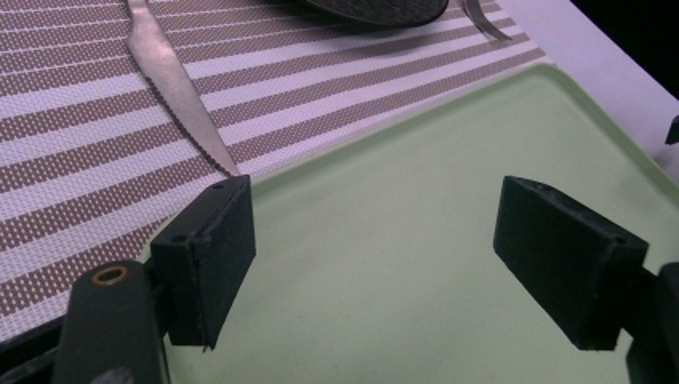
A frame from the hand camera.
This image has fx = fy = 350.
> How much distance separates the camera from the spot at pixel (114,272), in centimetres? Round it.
7 cm
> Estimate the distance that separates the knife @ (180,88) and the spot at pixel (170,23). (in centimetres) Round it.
5 cm
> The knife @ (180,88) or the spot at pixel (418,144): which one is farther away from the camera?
The spot at pixel (418,144)
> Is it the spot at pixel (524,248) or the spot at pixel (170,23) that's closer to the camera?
The spot at pixel (524,248)
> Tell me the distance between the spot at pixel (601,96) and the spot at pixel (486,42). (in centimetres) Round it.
14 cm
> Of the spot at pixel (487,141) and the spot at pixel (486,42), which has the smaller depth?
The spot at pixel (487,141)
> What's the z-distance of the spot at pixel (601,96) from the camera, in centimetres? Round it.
35 cm
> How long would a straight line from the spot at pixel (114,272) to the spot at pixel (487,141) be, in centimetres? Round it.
24 cm
